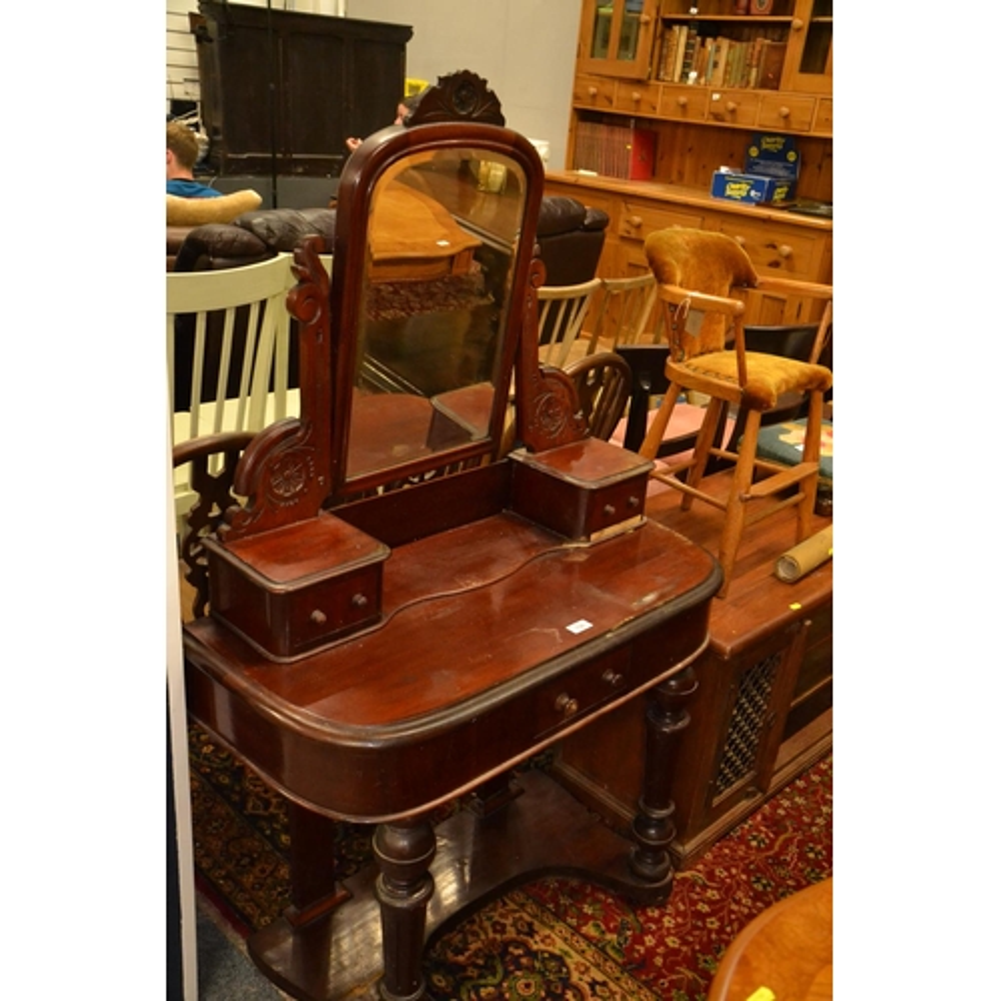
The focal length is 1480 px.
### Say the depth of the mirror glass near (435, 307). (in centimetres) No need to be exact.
238 cm.

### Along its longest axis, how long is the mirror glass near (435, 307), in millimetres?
516 mm.

